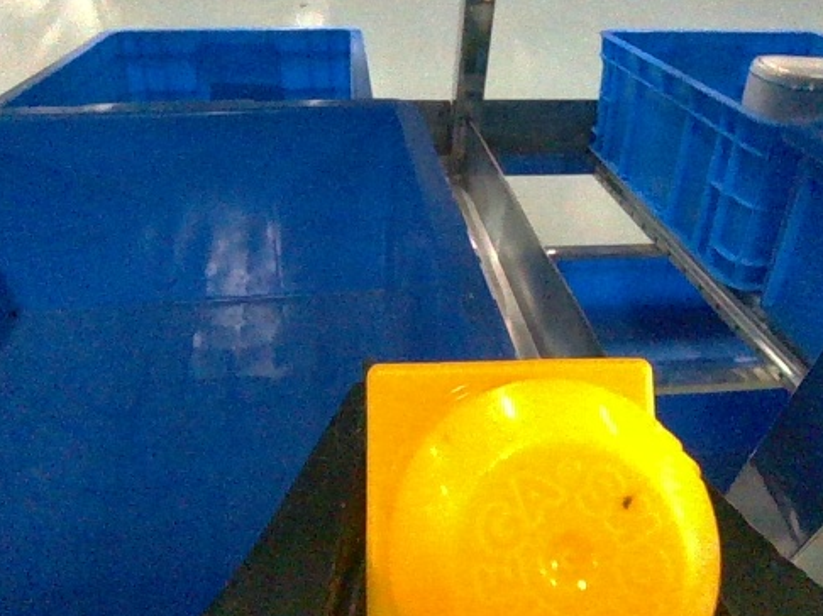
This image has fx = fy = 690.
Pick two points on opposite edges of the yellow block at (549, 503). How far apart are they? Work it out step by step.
Real size ≈ 3.3 cm
Edge pixels: (370, 503), (710, 503)
Size in the image = 710 − 370 = 340 px
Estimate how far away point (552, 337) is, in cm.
59.2
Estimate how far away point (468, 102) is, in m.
0.95
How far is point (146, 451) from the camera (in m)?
0.45
